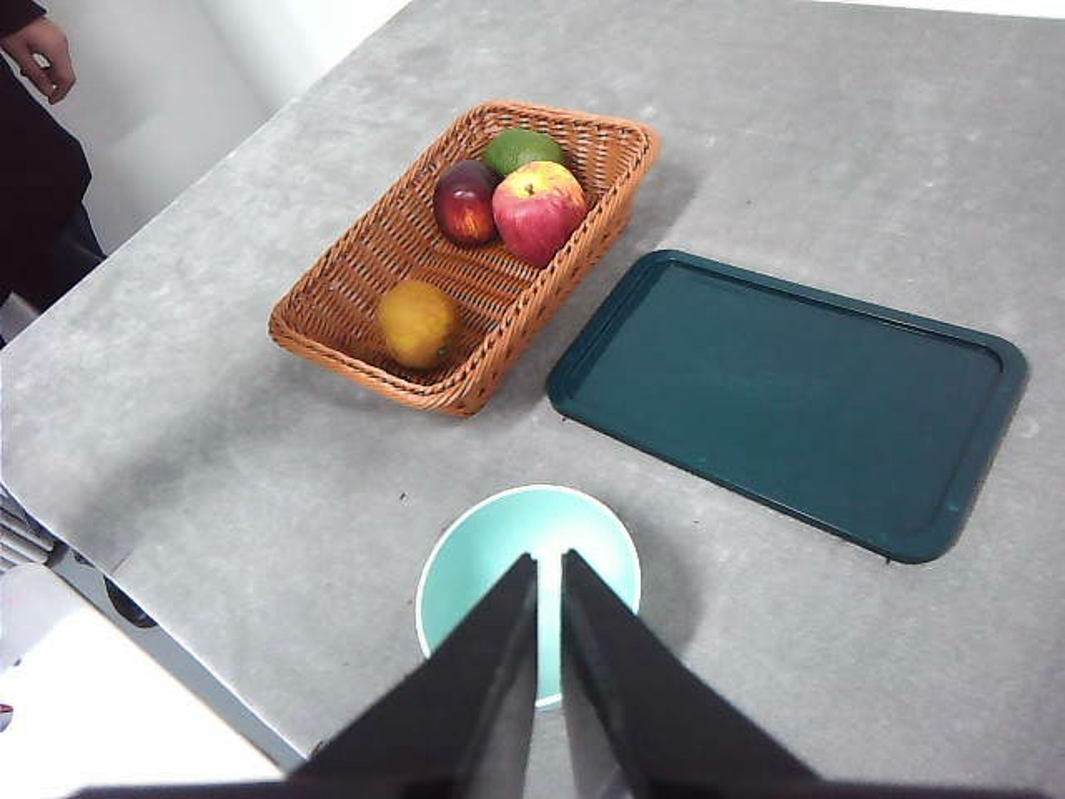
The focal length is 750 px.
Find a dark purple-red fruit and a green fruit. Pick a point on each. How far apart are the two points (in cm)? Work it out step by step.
Dark purple-red fruit: at (463, 200), depth ≈ 59.4 cm
Green fruit: at (525, 150), depth ≈ 60.7 cm
Offset across the image ≈ 6.5 cm
Depth offset = 60.7 - 59.4 = 1.3 cm
Straight-line distance = sqrt(offset across the image^2 + depth offset^2) = sqrt(6.5^2 + 1.3^2) = 6.6 cm
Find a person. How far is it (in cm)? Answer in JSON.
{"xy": [34, 150], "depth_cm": 90.7}
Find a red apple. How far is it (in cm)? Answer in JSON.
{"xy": [536, 210], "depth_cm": 54.7}
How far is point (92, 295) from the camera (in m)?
0.75
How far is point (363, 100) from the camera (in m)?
0.84
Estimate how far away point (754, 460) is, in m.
0.46
